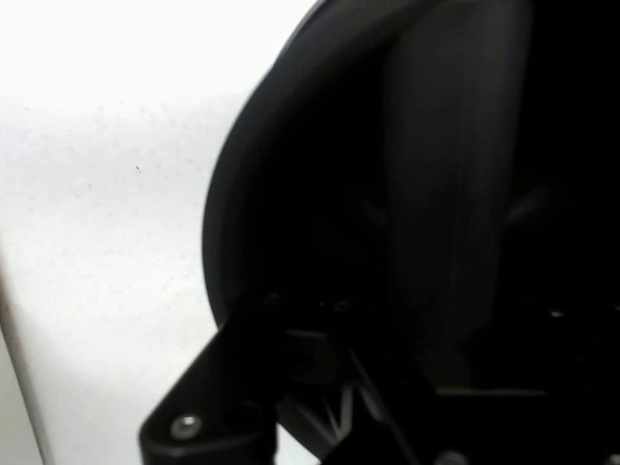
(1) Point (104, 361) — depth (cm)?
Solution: 41.6 cm.
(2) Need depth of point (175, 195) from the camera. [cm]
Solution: 32.9 cm.
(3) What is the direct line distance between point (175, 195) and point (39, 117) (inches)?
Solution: 3.8 in.
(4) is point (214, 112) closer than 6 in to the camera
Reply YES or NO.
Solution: NO.
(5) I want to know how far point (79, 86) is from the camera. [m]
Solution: 0.300 m.
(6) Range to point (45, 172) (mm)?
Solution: 333 mm.
